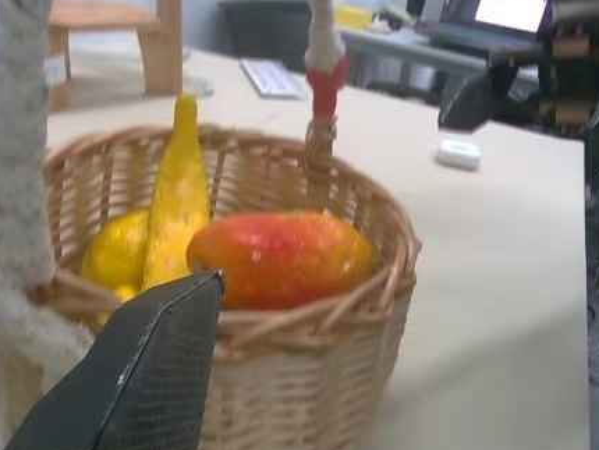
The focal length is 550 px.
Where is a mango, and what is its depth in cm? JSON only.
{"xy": [283, 259], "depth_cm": 22.3}
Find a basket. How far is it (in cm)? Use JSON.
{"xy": [301, 374], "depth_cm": 19.9}
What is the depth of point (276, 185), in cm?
34.6
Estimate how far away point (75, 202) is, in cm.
27.7
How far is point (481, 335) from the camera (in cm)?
37.0
